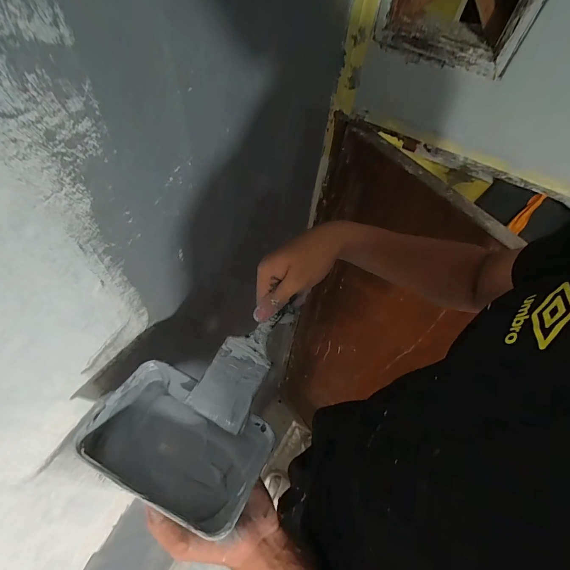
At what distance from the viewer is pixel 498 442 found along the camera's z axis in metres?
0.384

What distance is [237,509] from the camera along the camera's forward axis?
297 mm

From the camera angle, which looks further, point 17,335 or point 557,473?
point 557,473

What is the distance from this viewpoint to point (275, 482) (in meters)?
1.271

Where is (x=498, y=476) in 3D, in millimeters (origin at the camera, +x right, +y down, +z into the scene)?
(244, 218, 372)

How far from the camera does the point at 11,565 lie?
401 mm

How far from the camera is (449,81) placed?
51.1 centimetres

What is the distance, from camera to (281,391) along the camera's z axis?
221.1 cm

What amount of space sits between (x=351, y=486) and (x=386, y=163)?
54.0 cm

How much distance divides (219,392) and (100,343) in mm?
139

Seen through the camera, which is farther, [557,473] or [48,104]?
[557,473]

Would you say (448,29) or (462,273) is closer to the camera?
(462,273)

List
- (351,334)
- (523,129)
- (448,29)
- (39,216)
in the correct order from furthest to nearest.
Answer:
(351,334) → (523,129) → (448,29) → (39,216)

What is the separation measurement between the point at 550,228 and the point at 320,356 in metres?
1.407

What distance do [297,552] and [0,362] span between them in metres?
0.325

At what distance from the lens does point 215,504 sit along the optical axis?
13.06 inches

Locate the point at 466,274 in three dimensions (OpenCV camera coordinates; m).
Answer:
(0.217, -0.012, 0.392)

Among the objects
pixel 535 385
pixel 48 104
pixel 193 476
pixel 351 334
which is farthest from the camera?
pixel 351 334

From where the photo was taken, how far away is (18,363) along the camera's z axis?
0.269m

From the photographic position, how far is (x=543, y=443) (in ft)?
1.203

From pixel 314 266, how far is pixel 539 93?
48.8cm

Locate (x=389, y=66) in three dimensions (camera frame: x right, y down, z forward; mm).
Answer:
(172, -359, 537)

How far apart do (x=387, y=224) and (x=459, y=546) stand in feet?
1.852
